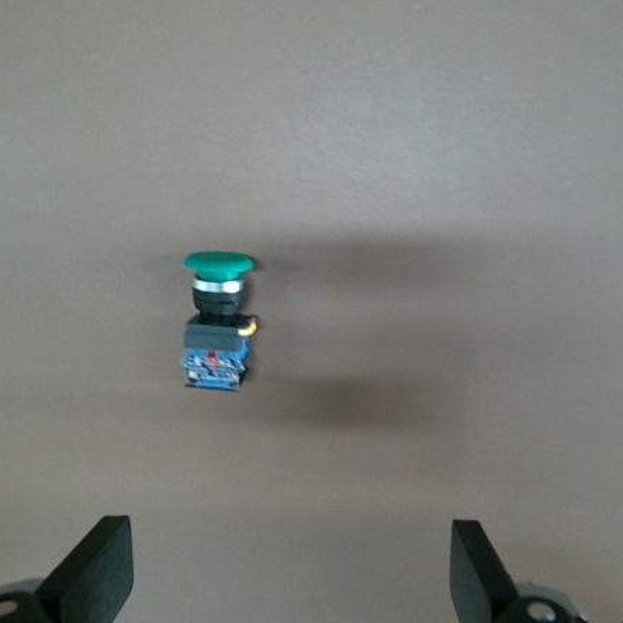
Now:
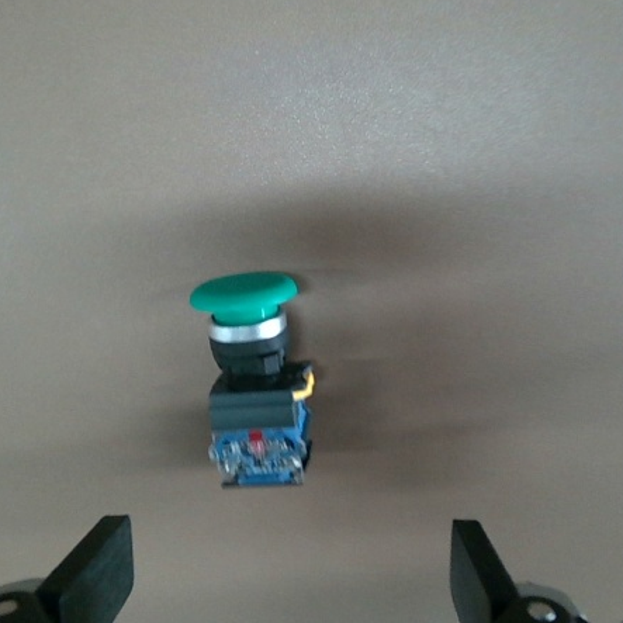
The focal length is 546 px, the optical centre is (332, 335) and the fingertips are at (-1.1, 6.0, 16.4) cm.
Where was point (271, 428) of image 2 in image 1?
[221, 351]
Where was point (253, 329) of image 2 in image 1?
[220, 285]
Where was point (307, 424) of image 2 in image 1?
[247, 354]
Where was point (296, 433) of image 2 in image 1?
[237, 356]
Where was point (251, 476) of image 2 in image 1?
[204, 381]
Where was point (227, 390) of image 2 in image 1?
[198, 322]
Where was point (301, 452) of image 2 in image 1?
[239, 369]
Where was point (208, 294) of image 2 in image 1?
[197, 260]
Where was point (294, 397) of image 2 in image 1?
[239, 333]
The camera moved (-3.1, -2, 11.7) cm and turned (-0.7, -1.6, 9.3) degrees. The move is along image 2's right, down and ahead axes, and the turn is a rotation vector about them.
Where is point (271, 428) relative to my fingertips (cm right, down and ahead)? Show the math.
Match in image 1: (221, 351)
Lens distortion: small
Corrected for the turn = (221, 351) rotated by (0.7, 1.6, -9.3) degrees = (240, 361)
Disparity in y = 361 - 428 = -67 px
Pixels from centre = 361 - 335 = 26 px
Depth = (focal length × move down - pixels from centre × move ahead) / disparity = (546 × (-2) - 26 × 11.7) / (-67) = (-1092 - 304.2) / (-67) = -1396.2 / (-67) = 20.8 cm
Right of the camera = (x - centre x) × depth / focal length = (271 - 332) × 20.8 / 546 = -2.3 cm
Down from the camera = (y - centre y) × depth / focal length = (428 - 335) × 20.8 / 546 = 3.5 cm
From the fingertips = (right, down, depth) - fingertips = (-2.3, 3.5, 20.8) - (-1.1, 6.0, 16.4) = (-1.2, -2.5, 4.4) cm
Is that point where the fingertips would close? no
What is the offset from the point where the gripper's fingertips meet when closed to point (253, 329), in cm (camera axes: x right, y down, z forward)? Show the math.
Match in image 1: (220, 285)
Lens distortion: small
Corrected for the turn = (220, 285) rotated by (0.7, 1.6, -9.3) degrees = (229, 296)
Disparity in y = 296 - 329 = -33 px
Pixels from centre = 296 - 335 = -39 px
Depth = (focal length × move down - pixels from centre × move ahead) / disparity = (546 × (-2) - (-39) × 11.7) / (-33) = (-1092 - (-456.3)) / (-33) = -635.7 / (-33) = 19.3 cm
Right of the camera = (x - centre x) × depth / focal length = (253 - 332) × 19.3 / 546 = -2.8 cm
Down from the camera = (y - centre y) × depth / focal length = (329 - 335) × 19.3 / 546 = -0.2 cm
From the fingertips = (right, down, depth) - fingertips = (-2.8, -0.2, 19.3) - (-1.1, 6.0, 16.4) = (-1.7, -6.2, 2.9) cm
Is that point where the fingertips would close? no
